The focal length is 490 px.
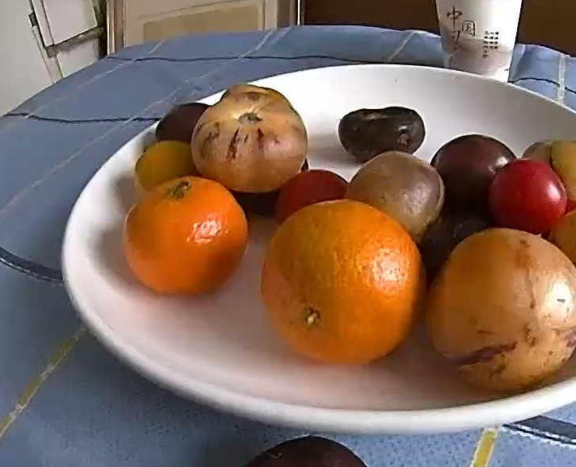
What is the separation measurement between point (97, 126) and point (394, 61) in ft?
0.86

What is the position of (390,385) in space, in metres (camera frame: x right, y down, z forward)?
(0.029, 0.042, 0.129)

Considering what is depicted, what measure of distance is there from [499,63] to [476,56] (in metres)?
0.02

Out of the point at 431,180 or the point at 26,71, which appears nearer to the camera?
the point at 431,180

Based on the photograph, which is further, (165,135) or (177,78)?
(177,78)

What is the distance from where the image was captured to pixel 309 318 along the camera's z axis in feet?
0.41

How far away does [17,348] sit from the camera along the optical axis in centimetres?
18.7

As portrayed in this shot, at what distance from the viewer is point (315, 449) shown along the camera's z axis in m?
0.11

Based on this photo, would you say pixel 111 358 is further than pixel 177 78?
No

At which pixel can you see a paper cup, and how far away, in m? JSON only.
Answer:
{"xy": [477, 27], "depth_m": 0.331}

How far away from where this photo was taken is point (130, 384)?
0.528 ft

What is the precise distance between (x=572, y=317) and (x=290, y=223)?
0.08 meters

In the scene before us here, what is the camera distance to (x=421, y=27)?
1.12 metres

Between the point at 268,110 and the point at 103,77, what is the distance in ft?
1.37

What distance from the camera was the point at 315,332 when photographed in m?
0.13

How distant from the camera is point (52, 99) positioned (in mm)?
497

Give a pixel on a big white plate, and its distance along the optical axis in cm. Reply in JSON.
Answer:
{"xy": [154, 317], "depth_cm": 16.2}

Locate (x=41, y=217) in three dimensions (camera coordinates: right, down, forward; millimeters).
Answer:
(-152, -18, 279)

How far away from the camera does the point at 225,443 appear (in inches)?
5.39
